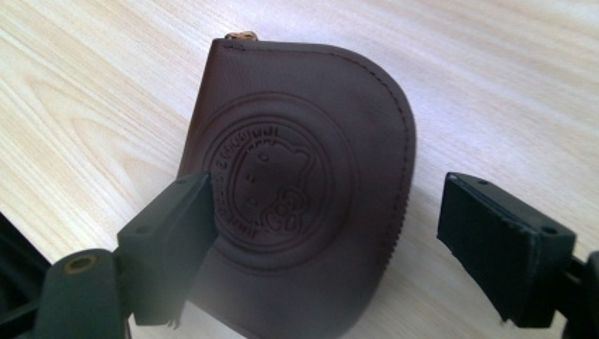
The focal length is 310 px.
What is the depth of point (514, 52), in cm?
11.9
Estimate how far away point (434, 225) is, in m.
0.122
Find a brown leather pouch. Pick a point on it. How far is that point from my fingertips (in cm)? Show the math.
Where the fingertips would meet: at (323, 187), depth: about 11.2 cm
Brown leather pouch: at (303, 134), depth: about 10.7 cm
Ahead = object depth - fingertip depth = 10.7 - 11.2 = -0.5 cm
Right of the fingertips: about -0.7 cm
Down from the fingertips: about -1.8 cm
Total distance = sqrt(ahead^2 + right^2 + down^2) = sqrt((-0.5)^2 + (-0.7)^2 + (-1.8)^2) = 2.0 cm
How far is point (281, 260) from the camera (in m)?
0.111
